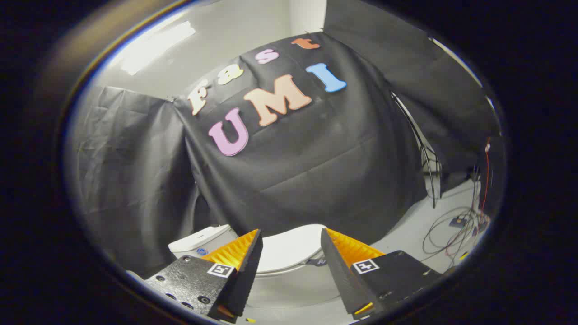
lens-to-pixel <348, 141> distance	69.4 cm
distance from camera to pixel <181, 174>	76.1 cm
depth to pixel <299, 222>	74.5 cm
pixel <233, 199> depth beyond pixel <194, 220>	19.9 cm
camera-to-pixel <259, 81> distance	82.7 cm
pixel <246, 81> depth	84.2 cm
